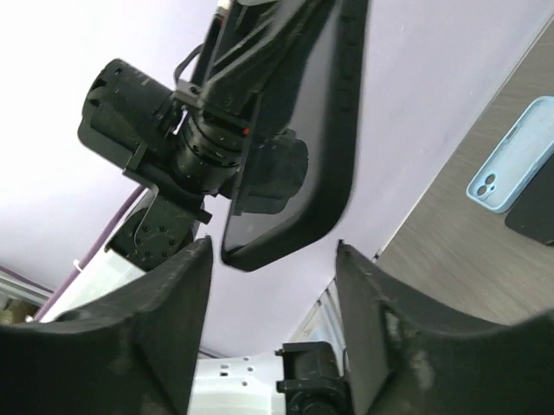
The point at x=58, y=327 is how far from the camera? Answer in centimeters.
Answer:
6.2 centimeters
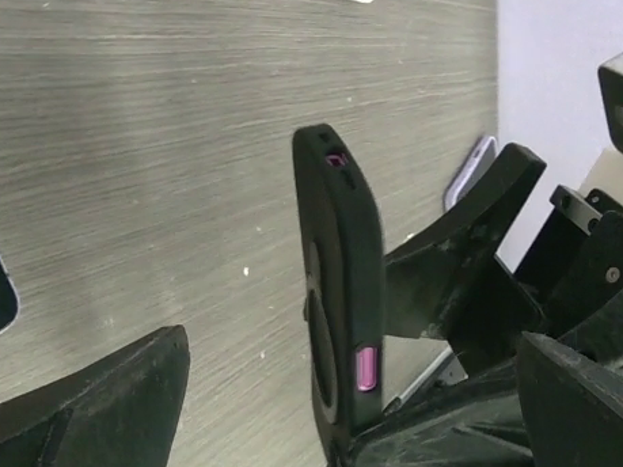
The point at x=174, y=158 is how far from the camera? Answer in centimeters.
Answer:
33.3 centimeters
